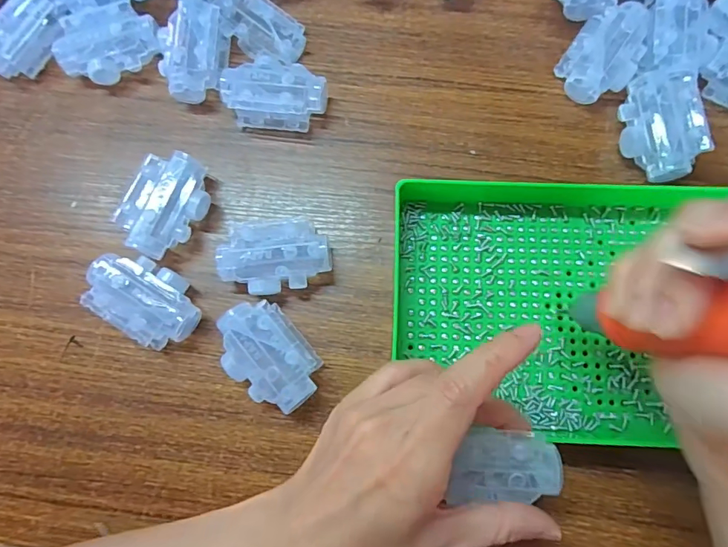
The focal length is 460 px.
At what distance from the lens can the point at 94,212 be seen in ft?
1.04

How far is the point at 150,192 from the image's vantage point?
0.29 meters

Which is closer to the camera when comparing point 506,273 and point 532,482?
point 532,482

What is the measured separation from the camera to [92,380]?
0.29 m

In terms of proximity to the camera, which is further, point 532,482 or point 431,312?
point 431,312

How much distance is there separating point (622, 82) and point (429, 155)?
0.14m

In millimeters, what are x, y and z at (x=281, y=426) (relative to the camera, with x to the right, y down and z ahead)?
(-52, 96, 287)

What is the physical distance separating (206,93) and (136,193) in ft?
0.30

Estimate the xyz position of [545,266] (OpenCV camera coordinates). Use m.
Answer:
(0.115, -0.004, 0.288)

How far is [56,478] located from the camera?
0.926 feet

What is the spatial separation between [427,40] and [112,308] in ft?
0.93

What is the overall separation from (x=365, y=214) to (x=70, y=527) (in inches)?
10.54

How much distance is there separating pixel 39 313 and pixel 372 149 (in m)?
0.25

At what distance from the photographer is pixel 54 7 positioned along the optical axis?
32.0 cm

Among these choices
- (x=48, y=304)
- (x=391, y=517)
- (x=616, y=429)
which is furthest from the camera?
(x=48, y=304)

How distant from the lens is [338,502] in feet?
0.64

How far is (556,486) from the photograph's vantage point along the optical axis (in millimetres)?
219

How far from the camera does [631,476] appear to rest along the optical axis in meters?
0.27

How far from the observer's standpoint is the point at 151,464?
0.922ft

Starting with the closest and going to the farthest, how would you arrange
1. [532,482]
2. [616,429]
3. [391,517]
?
1. [391,517]
2. [532,482]
3. [616,429]

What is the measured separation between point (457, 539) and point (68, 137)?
35.5 centimetres

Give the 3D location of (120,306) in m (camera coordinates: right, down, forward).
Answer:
(-0.147, 0.020, 0.274)

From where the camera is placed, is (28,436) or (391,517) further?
(28,436)
